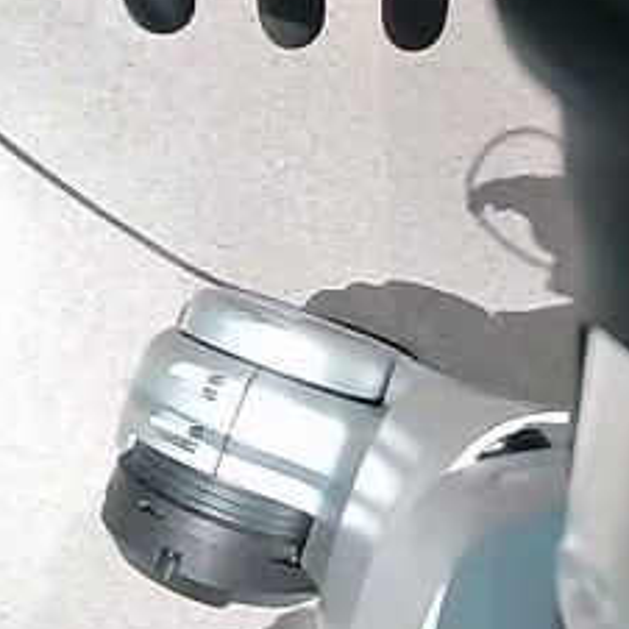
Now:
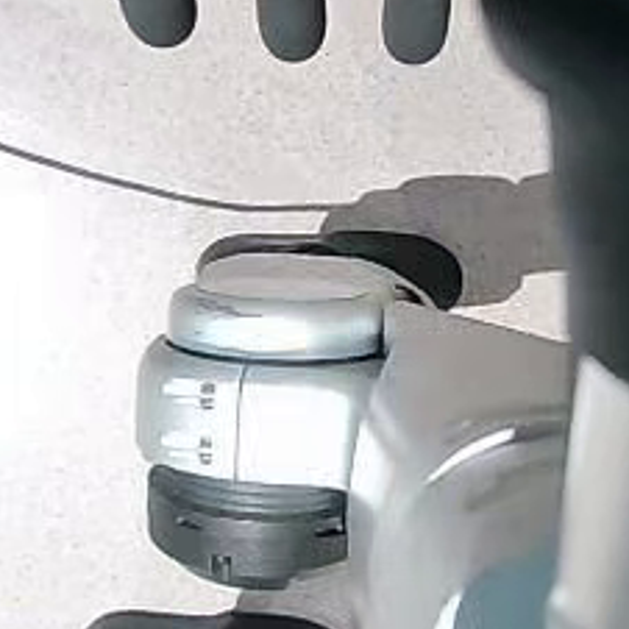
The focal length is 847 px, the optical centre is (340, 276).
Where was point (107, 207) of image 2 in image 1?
[114, 236]
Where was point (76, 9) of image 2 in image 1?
[143, 46]
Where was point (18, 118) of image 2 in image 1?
[56, 129]
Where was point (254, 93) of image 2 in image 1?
[285, 169]
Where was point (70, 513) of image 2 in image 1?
out of view
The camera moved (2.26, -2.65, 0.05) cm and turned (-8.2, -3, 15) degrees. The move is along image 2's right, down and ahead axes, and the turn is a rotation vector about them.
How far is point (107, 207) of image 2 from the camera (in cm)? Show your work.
Same point in image 1: (114, 236)
Lens distortion: small
Without the rotation = (114, 236) rotated by (8.2, 3, -15) degrees = (140, 170)
Shift in y = 170 - 207 = -37 px
Pixels from centre = 170 - 276 = -106 px
Depth = (focal length · move down - pixels from centre · move ahead) / shift = (847 · (-2.65) - (-106) · 0.05) / (-37) = (-2244.55 - (-5.3)) / (-37) = -2239.25 / (-37) = 60.5 cm
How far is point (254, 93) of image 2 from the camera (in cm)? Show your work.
Same point in image 1: (285, 169)
Lens distortion: small
Without the rotation = (285, 169) rotated by (8.2, 3, -15) degrees = (286, 57)
Shift in y = 57 - 93 = -36 px
Pixels from centre = 57 - 276 = -219 px
Depth = (focal length · move down - pixels from centre · move ahead) / shift = (847 · (-2.65) - (-219) · 0.05) / (-36) = (-2244.55 - (-10.95)) / (-36) = -2233.6 / (-36) = 62.0 cm
